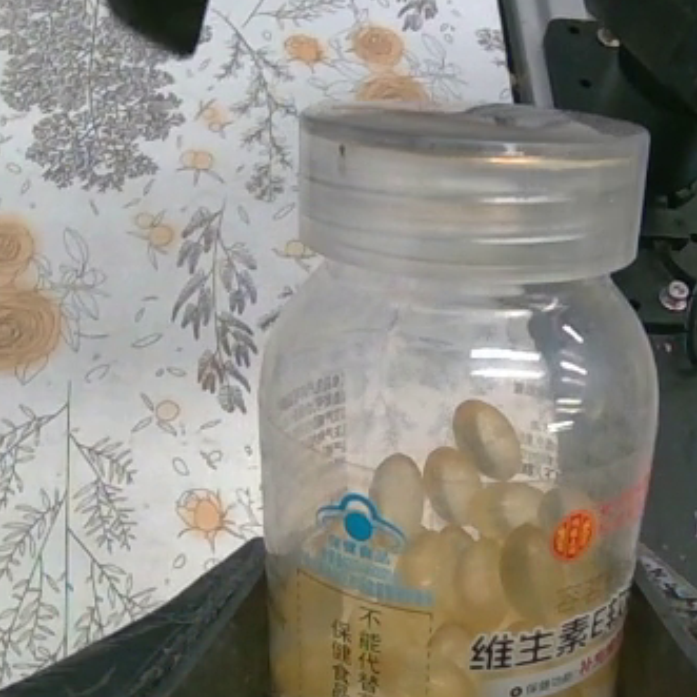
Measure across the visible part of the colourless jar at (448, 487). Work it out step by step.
Real size ~ 4.6 cm
Endpoints: (264, 487), (643, 487)
Size in the image = 643 - 264 = 379 px
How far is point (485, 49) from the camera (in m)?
0.494
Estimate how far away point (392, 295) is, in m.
0.094
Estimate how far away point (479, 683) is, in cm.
10.7
